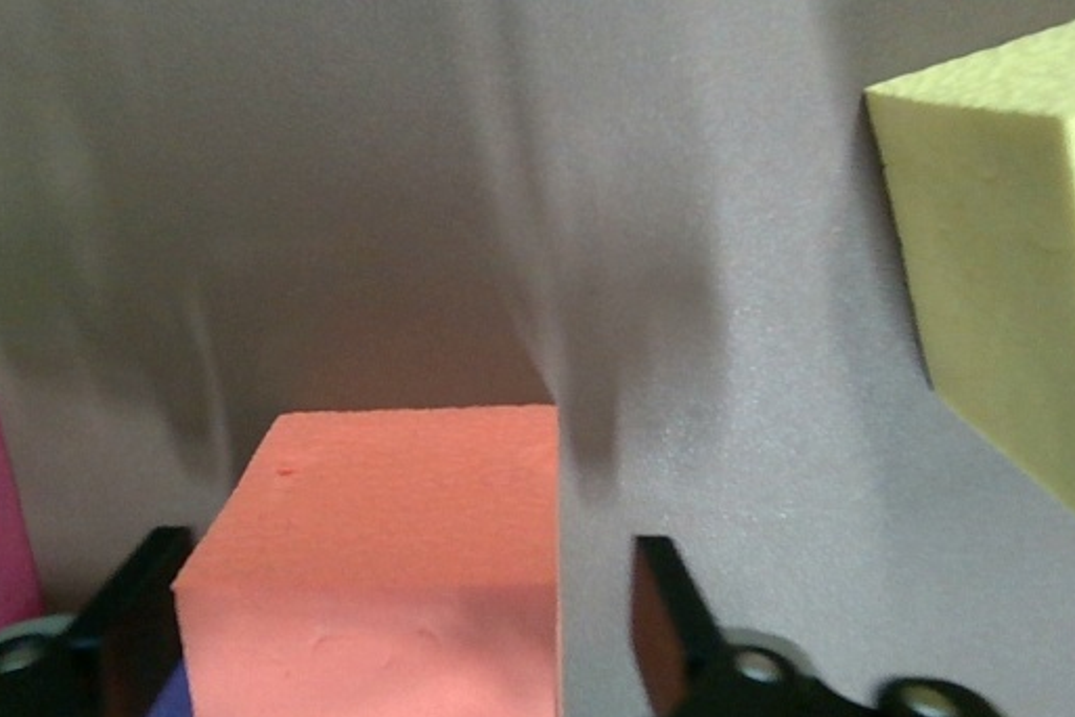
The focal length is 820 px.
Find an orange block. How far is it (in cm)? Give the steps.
Position in the image: (367, 592)
Edges: (177, 590), (556, 587)
Span in the image = √((556 - 177)² + (590 - 587)²) = 379 px
True span ≈ 5.5 cm
Distance from the camera = focal length × true span / span in the image = 820 × 5.5 / 379 = 11.9 cm
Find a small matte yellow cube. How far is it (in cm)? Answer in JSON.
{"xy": [1006, 139], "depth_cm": 10.3}
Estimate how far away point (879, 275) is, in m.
0.16
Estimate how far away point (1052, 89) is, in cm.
10.3
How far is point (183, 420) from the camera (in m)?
0.18
